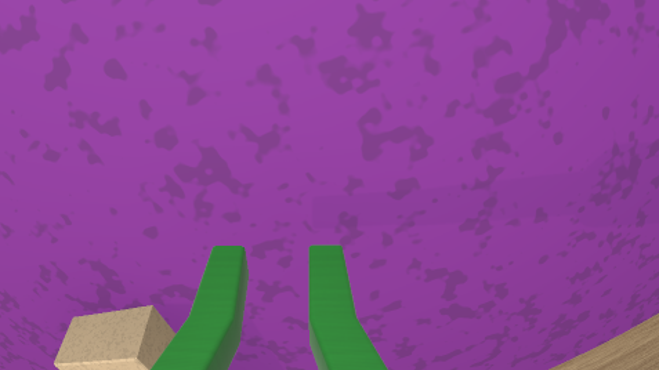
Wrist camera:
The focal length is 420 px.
[INFO] camera range to the box seen at x=123, y=359: 0.139 m
[INFO] straight-line distance the box seen at x=123, y=359 to the spot at x=26, y=352: 0.109 m
[INFO] camera depth of the spot at x=245, y=167: 0.128 m
[INFO] nearer of the spot at x=260, y=242 and the spot at x=20, y=58: the spot at x=20, y=58
[INFO] estimated 3D distance, the spot at x=20, y=58 to the spot at x=509, y=271: 0.193 m
[INFO] dist the spot at x=89, y=336 to the spot at x=260, y=242: 0.091 m
[INFO] the spot at x=26, y=352 camera depth: 0.186 m
[INFO] depth of the spot at x=509, y=271: 0.161 m
